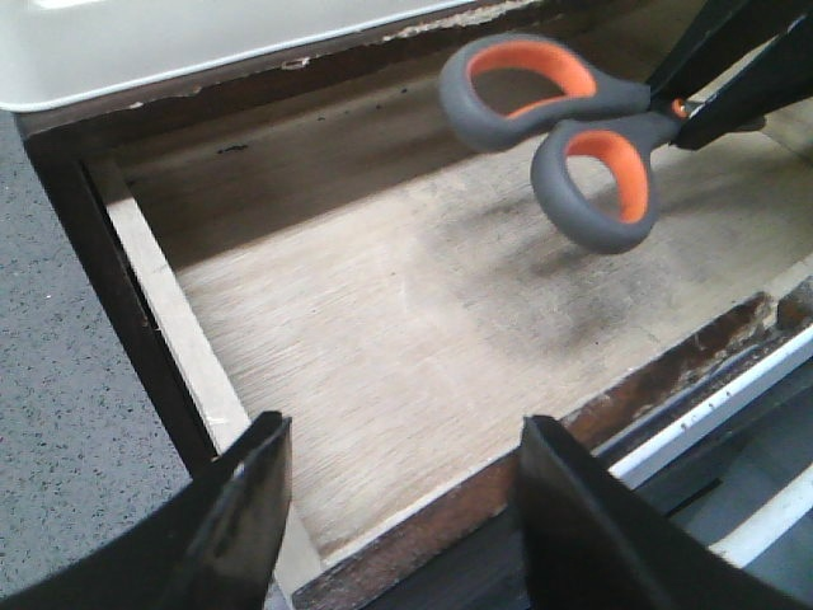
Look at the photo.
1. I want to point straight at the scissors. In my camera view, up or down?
For the fingers to point right at the scissors, the wrist-cam view says move up.
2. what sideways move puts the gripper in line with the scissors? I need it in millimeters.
Measured left/right from the fingertips, the scissors sits 72 millimeters right.
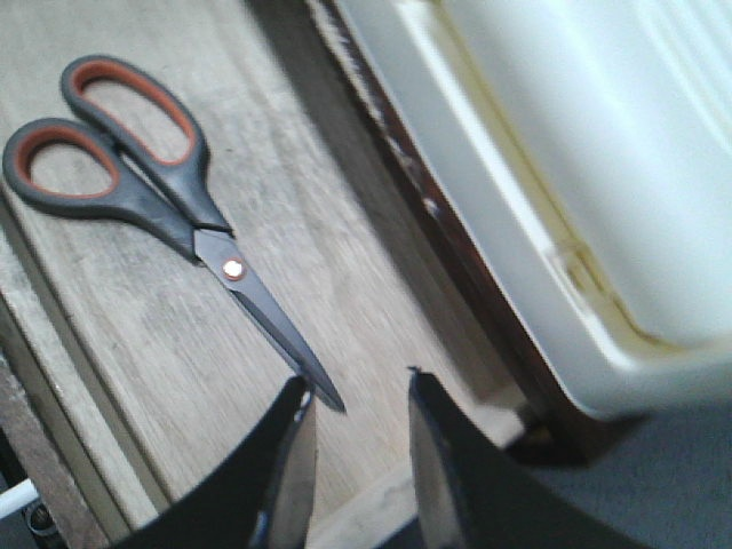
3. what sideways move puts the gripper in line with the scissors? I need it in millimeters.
Measured left/right from the fingertips, the scissors sits 80 millimeters left.
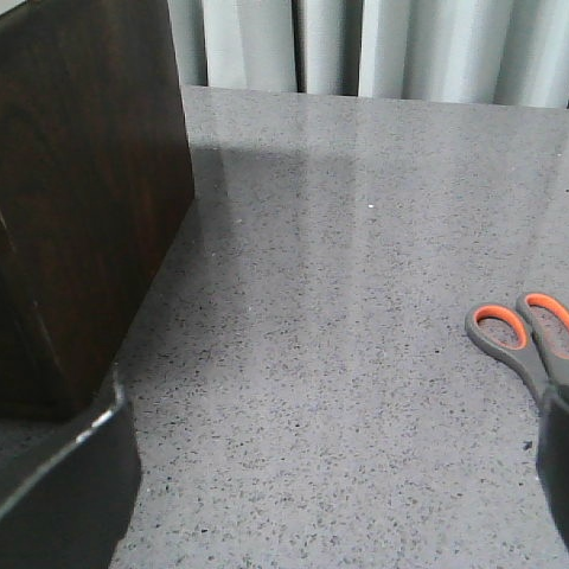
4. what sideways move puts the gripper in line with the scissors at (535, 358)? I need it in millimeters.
Measured left/right from the fingertips, the scissors at (535, 358) sits 126 millimeters right.
